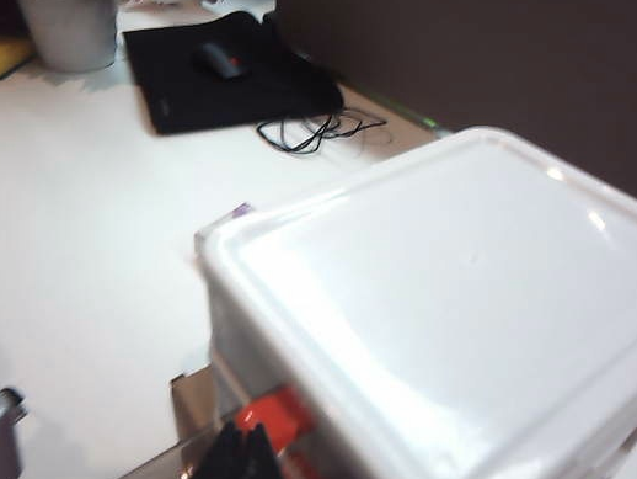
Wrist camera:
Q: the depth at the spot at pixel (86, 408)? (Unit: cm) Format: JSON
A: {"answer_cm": 42.1}
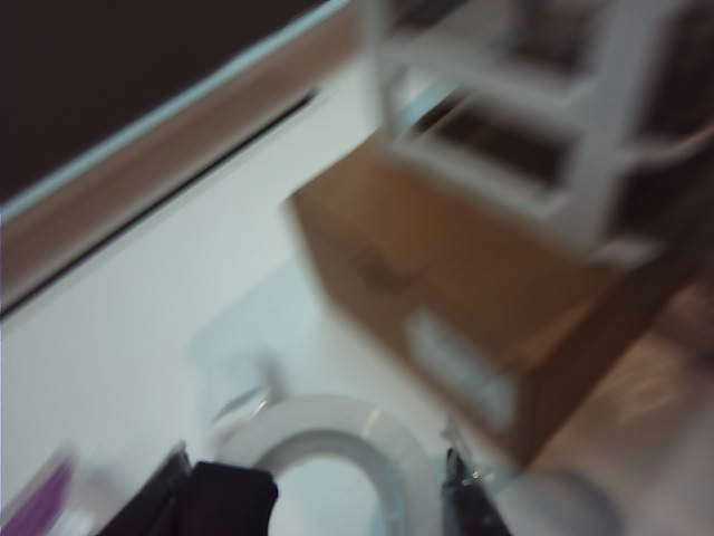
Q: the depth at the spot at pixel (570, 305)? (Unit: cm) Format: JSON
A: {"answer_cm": 20.0}
